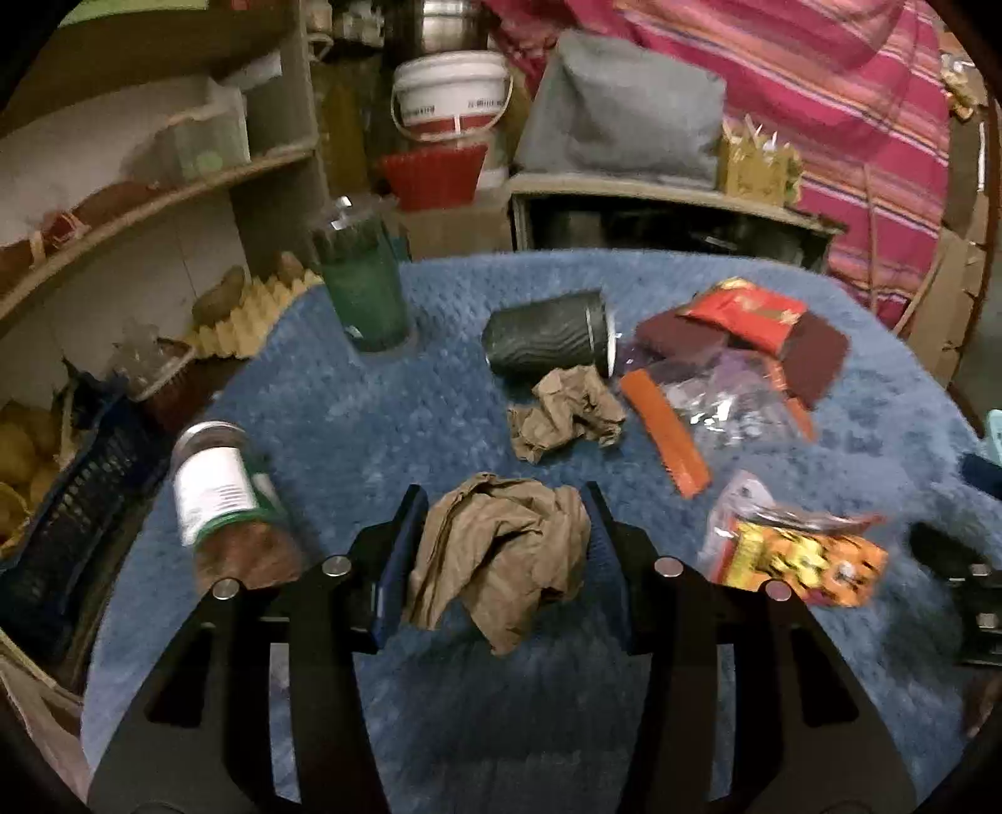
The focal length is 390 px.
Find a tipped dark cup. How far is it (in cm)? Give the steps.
Pixel: (545, 339)
Opposite edges: (481, 341), (615, 333)
Apparent span = sqrt((615 - 481)^2 + (341 - 333)^2) = 134 px
True span: about 7.8 cm
Depth = focal length * true span / apparent span = 390 * 7.8 / 134 = 22.7 cm
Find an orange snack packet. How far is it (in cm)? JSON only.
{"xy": [808, 558], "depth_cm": 11.2}
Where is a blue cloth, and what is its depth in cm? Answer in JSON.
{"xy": [389, 426], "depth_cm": 23.8}
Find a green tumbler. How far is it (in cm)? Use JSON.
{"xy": [364, 295], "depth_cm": 25.0}
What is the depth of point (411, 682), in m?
0.119
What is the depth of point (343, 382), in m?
0.278
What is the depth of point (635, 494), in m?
0.185
